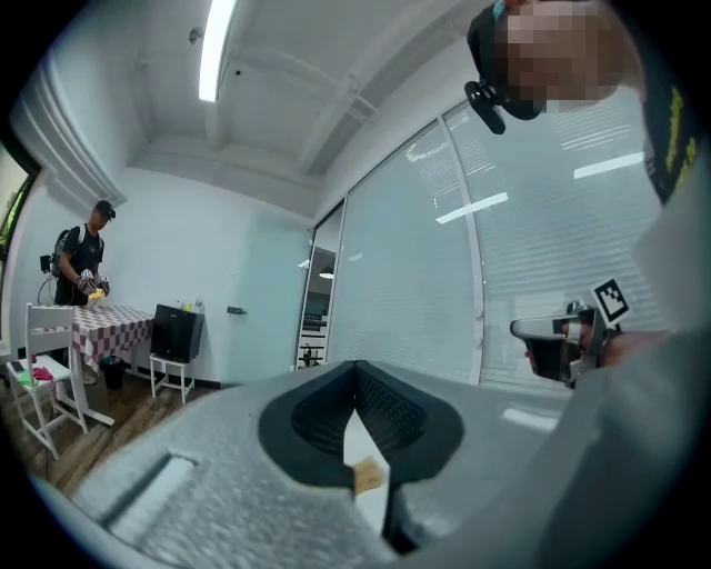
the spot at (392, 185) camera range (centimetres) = 107
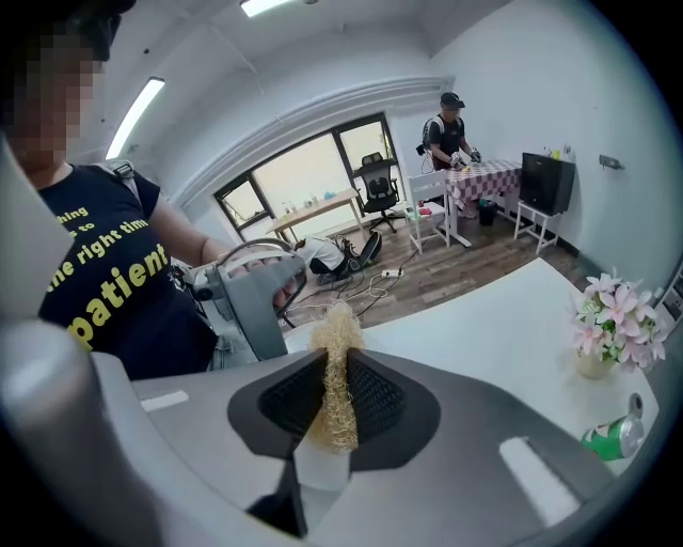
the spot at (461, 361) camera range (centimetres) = 27
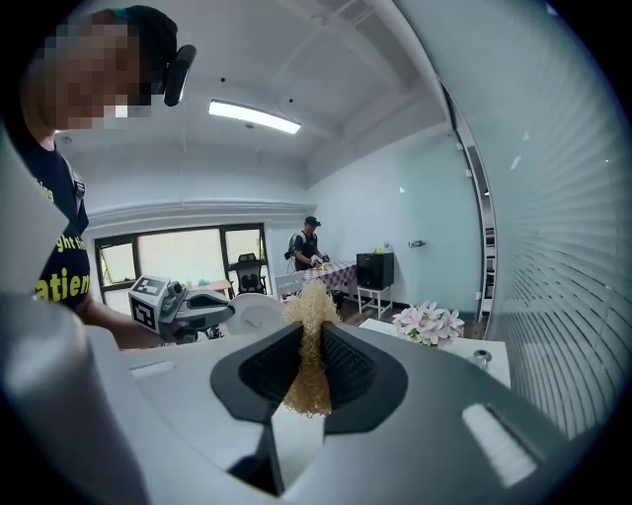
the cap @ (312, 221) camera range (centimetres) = 236
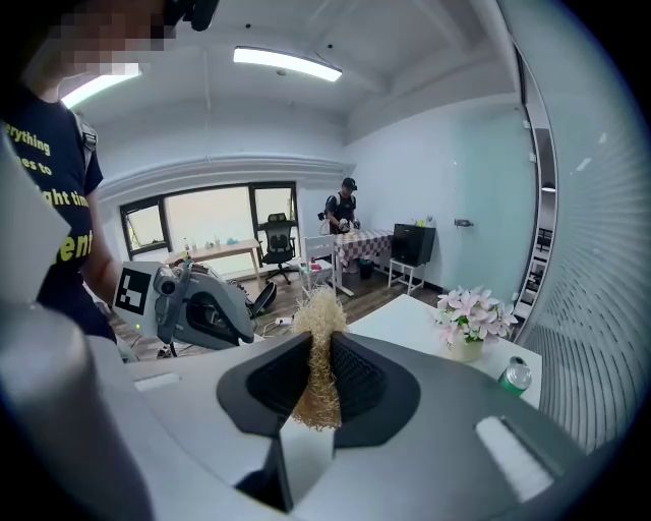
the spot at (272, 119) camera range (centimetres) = 217
